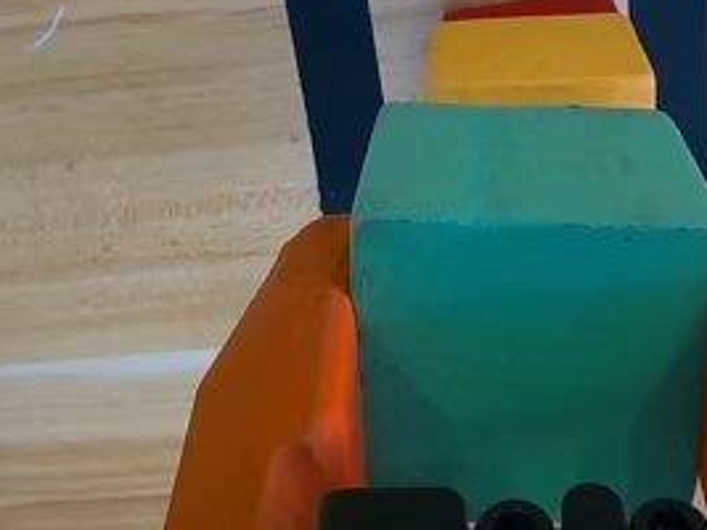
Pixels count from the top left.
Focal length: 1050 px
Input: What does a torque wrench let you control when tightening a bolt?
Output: How much torque is applied
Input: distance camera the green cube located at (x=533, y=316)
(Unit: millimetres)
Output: 119 millimetres
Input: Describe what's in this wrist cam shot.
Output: A teal-green block fills much of the view beside an orange gripper finger, with a yellow block and a bit of red behind it, dark blue strips and a light wood surface.
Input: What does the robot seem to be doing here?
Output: Gripping a colored block
